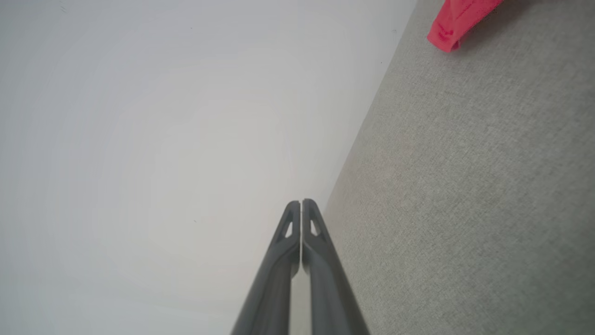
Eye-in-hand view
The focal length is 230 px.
From the look of it, the spot at pixel column 73, row 115 is 472 mm from the camera.
Between the spot at pixel column 202, row 124 and the spot at pixel column 167, row 30, the more distant from the lens is the spot at pixel column 202, row 124.
The spot at pixel column 507, row 238 appears at a camera distance of 134 mm.
From where the picture was taken, the spot at pixel column 202, row 159 is about 572 mm away.
The spot at pixel column 251, row 53 is at a depth of 484 mm.
The image puts the spot at pixel column 237, row 56 at a depth of 483 mm.
